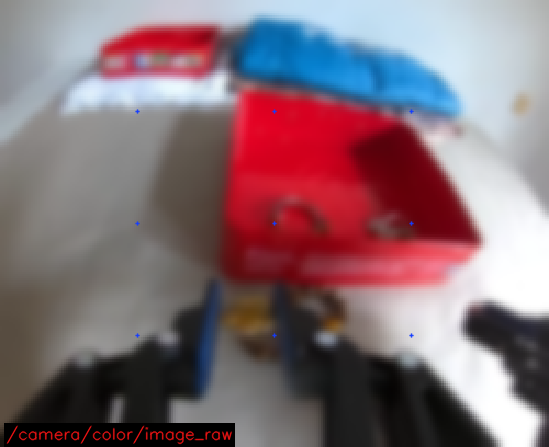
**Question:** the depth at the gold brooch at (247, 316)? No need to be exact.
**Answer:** 0.12m.

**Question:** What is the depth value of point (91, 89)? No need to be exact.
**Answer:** 0.37m.

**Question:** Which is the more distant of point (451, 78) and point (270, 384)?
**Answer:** Point (451, 78).

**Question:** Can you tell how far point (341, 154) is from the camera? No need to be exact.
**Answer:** 0.38m.

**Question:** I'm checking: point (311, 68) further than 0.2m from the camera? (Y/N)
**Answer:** Y.

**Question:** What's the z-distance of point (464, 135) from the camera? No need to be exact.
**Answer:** 0.61m.

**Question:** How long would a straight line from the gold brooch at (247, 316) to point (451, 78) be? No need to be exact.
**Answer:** 0.96m.

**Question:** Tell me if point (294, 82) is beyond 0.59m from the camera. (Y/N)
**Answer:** N.

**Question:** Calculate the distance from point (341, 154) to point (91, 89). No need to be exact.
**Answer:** 0.44m.

